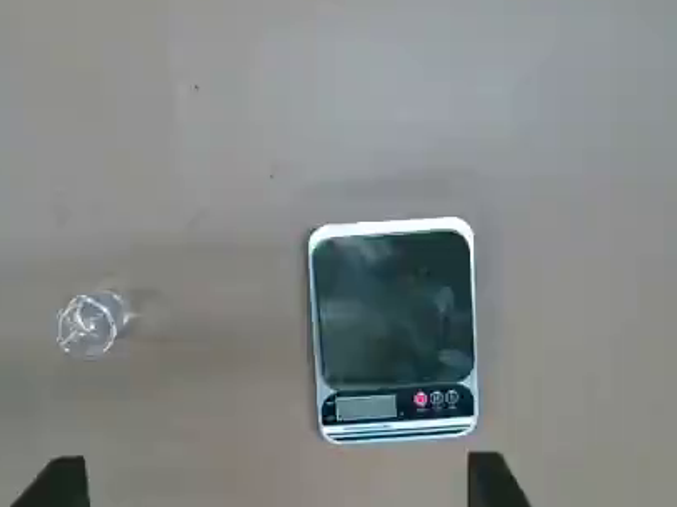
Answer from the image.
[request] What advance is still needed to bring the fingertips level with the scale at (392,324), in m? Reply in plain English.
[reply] For the fingertips to be even with the scale at (392,324), the arm must advance 0.417 meters.
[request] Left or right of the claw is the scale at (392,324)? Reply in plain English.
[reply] The lateral correction needed for the scale at (392,324) is to the right.
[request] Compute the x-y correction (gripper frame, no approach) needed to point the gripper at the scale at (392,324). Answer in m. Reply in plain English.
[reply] To center the scale at (392,324) on the tool axis, the gripper moves 0.073 meters right and 0.077 meters down.
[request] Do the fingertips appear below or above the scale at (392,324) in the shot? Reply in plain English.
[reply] The fingertips appear below the scale at (392,324) in the shot.
